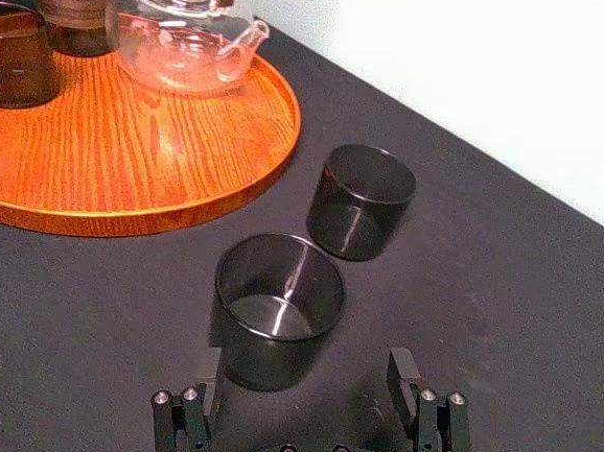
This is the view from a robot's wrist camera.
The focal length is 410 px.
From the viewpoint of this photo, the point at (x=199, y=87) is 0.385m away.
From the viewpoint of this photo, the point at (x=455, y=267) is 0.318m away.
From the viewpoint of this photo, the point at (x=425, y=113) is 0.496m away.
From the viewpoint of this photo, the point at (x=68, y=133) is 0.326m away.
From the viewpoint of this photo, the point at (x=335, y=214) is 0.280m away.
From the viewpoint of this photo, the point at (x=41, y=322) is 0.217m away.
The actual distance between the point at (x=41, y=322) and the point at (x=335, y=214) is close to 0.186m.
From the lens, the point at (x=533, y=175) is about 0.447m away.
